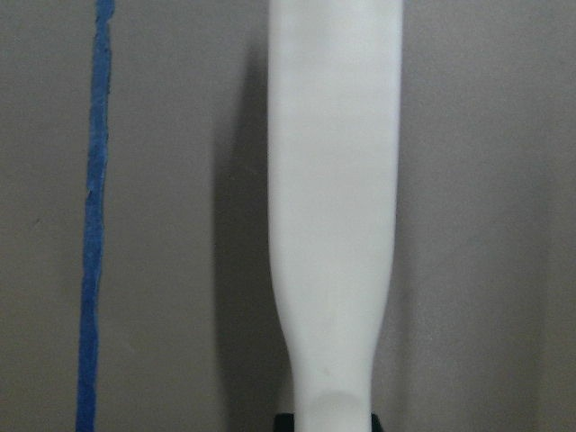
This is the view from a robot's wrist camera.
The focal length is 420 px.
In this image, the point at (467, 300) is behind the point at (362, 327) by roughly 9 centimetres.
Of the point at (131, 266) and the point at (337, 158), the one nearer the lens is the point at (337, 158).
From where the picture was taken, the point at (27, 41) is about 21 centimetres away.
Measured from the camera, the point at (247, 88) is 21 centimetres away.
